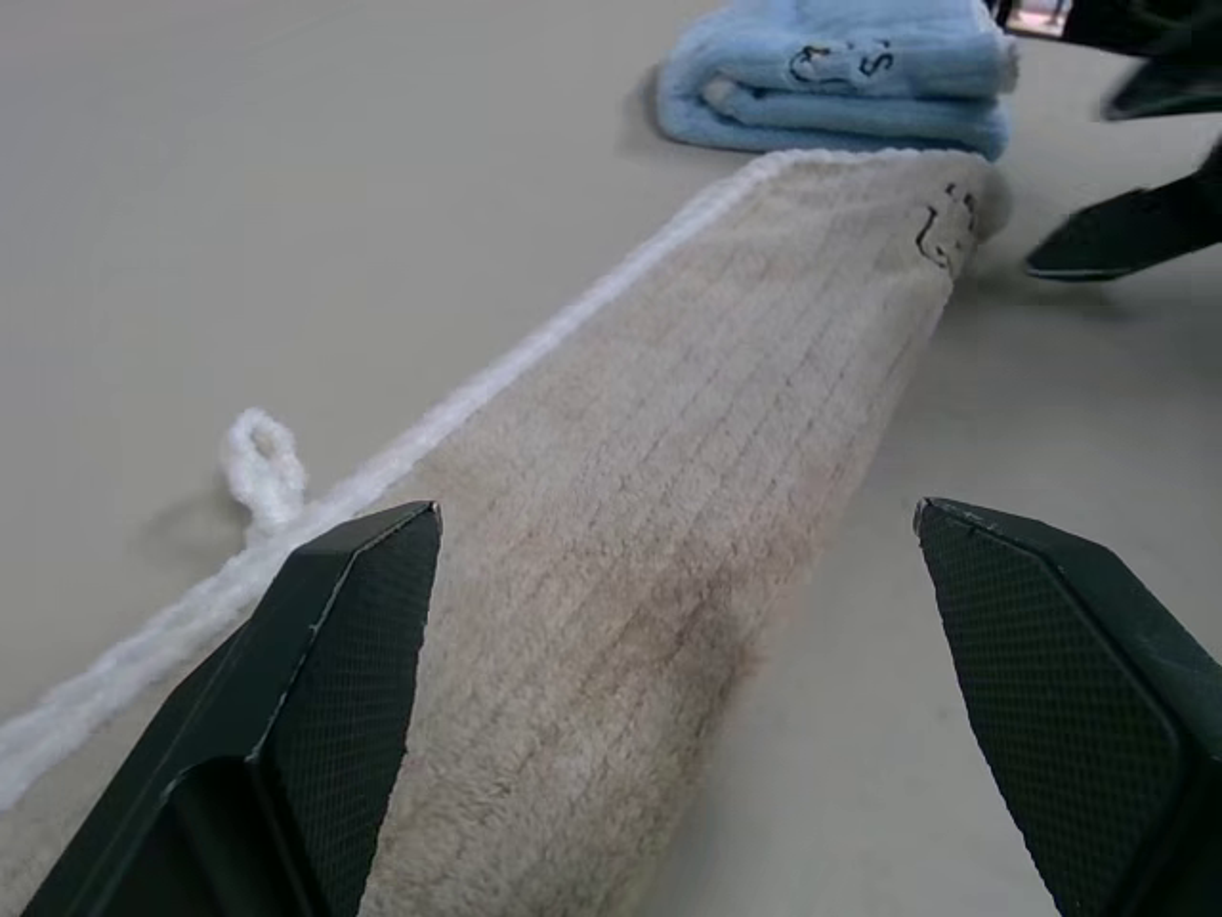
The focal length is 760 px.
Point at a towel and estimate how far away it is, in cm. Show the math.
Location: (770, 75)
Opposite edges: (663, 69), (1014, 80)
Size in the image = √((1014 − 663)² + (80 − 69)²) = 351 px
Actual size ≈ 15.3 cm
Depth = focal length × actual size ÷ size in the image = 760 × 15.3 ÷ 351 = 33.1 cm
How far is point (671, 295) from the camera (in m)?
0.24
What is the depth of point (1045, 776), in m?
0.07
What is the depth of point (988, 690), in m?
0.09
